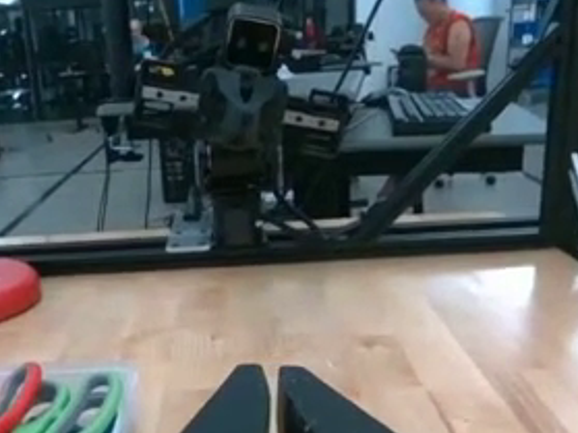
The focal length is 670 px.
How far away from the viewer does the spot at pixel (x=545, y=376) sit? Answer in a sentence.
Answer: The scene depth at the spot at pixel (x=545, y=376) is 19.6 inches.
camera to the spot at pixel (x=506, y=398) distance pls
Answer in a sentence.
Answer: The spot at pixel (x=506, y=398) appears at a camera distance of 18.4 inches.
Which has the larger depth value, the spot at pixel (x=415, y=228) or the spot at pixel (x=114, y=351)? Answer in a sentence.
Answer: Of the spot at pixel (x=415, y=228) and the spot at pixel (x=114, y=351), the one sitting further away is the spot at pixel (x=415, y=228).
If you measured from the camera, how much farther would the spot at pixel (x=492, y=141) be than the spot at pixel (x=274, y=94)? Answer in a sentence.
Answer: The spot at pixel (x=492, y=141) is farther from the camera than the spot at pixel (x=274, y=94) by 21.2 inches.
From where this photo was taken, how far away is the spot at pixel (x=537, y=336)? Answer in a sentence.
Answer: Looking through the camera, the spot at pixel (x=537, y=336) is about 22.1 inches away.
how far the spot at pixel (x=114, y=351) from the spot at pixel (x=274, y=94)
Answer in a sentence.
Answer: The distance of the spot at pixel (x=114, y=351) from the spot at pixel (x=274, y=94) is about 9.9 inches.
